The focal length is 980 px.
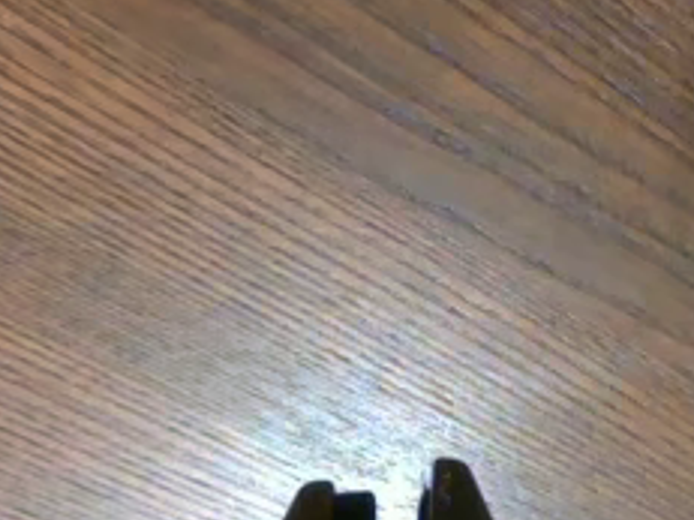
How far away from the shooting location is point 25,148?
141 mm

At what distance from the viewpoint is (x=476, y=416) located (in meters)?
0.180

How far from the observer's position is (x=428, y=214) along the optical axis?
6.17 inches

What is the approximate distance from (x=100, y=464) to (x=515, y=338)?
75 millimetres

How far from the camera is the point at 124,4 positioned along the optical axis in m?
0.133

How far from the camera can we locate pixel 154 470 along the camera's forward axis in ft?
0.574

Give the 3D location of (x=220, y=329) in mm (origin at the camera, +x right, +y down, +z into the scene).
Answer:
(-21, 11, 162)

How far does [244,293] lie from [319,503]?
0.073m

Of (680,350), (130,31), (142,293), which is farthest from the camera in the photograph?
(680,350)

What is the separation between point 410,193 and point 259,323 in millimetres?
33

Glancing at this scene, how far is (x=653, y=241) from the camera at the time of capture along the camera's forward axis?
0.166 meters

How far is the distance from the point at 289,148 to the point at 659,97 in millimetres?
59

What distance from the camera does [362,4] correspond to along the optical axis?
0.138 metres

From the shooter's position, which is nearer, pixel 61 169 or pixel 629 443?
pixel 61 169

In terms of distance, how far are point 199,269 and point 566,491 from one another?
8.7 cm

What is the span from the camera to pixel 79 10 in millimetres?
132

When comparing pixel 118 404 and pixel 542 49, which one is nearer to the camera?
pixel 542 49

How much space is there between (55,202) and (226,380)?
0.139 feet

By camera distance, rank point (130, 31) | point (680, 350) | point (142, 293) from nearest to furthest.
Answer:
point (130, 31)
point (142, 293)
point (680, 350)

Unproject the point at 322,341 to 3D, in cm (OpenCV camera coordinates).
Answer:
(-0.4, 1.3, 16.6)

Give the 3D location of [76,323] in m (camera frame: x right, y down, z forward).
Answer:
(-0.043, 0.010, 0.157)

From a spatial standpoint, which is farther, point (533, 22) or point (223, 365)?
point (223, 365)

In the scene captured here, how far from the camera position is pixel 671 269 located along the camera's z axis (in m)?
0.170
